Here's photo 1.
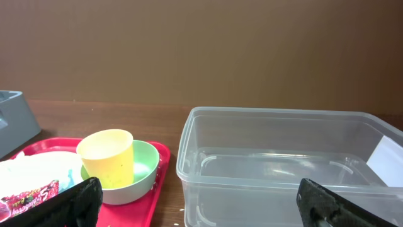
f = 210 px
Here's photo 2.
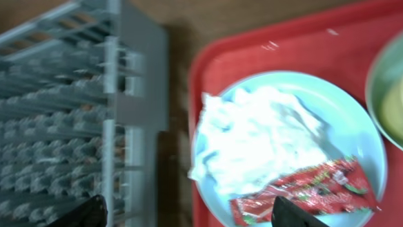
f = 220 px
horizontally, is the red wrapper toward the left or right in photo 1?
left
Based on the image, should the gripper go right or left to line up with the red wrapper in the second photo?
right
